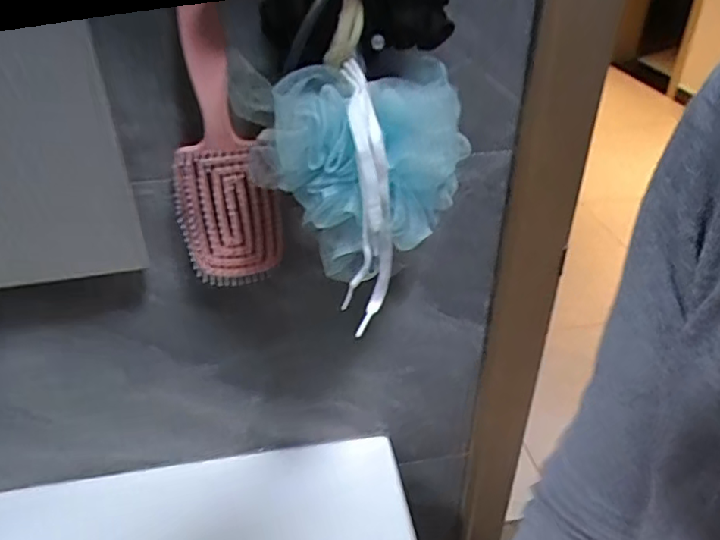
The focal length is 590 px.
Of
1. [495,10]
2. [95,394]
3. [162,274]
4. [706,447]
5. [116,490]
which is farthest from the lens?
[116,490]

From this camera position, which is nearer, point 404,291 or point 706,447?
point 706,447

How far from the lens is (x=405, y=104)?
0.361 metres

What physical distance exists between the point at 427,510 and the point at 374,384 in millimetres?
280

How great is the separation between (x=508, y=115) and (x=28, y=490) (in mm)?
601

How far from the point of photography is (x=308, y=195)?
0.387 metres

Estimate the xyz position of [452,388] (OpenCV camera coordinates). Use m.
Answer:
(0.104, 0.134, 0.670)

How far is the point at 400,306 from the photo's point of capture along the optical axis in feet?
1.905

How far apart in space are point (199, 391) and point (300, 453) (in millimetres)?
147

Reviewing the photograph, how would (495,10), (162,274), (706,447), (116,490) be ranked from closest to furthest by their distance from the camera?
(706,447)
(495,10)
(162,274)
(116,490)

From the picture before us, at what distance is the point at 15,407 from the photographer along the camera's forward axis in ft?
1.828

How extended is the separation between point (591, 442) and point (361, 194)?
19.4 centimetres

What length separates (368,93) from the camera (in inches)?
14.14

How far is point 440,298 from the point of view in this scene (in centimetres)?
58.7

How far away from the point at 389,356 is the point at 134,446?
0.282 meters

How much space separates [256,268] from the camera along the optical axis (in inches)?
19.52

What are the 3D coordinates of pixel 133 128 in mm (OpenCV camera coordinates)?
(-161, -100, 420)

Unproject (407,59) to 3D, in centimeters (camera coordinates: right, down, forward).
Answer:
(3.0, -13.2, 37.2)

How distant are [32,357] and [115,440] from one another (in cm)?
13.7

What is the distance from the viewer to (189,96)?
0.389 metres

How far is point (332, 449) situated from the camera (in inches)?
26.35

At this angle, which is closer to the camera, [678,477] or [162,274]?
[678,477]
